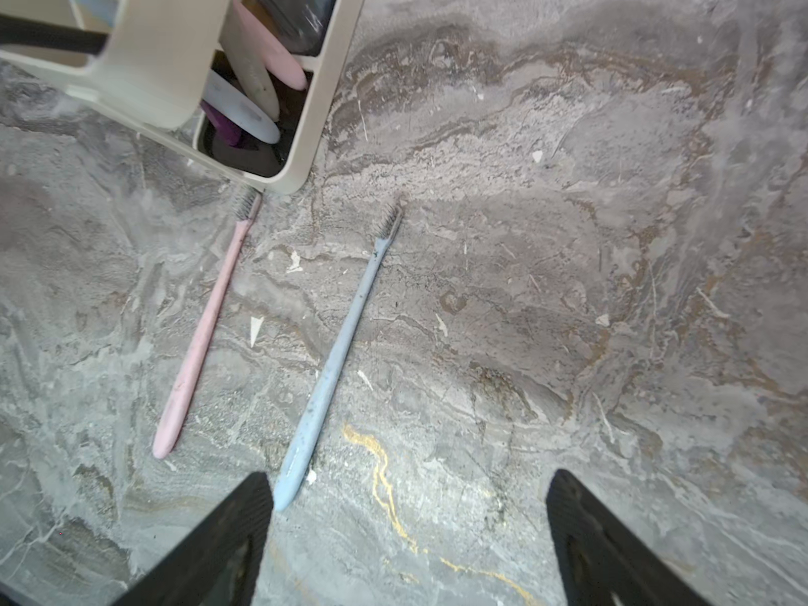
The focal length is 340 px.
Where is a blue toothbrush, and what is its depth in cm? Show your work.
Pixel: (335, 362)
Edge pixels: (278, 511), (393, 204)
Size in pixels = √((393 - 278)² + (511 - 204)²) = 328 px
True size ≈ 18.8 cm
Distance = focal length × true size / size in pixels = 340 × 18.8 / 328 = 19.5 cm
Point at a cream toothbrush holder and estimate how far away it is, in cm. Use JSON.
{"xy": [157, 68], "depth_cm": 13.0}
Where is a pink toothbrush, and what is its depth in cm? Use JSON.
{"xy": [204, 336], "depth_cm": 23.2}
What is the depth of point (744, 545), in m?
0.149
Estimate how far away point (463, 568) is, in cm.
18.1
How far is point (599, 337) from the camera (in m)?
0.170
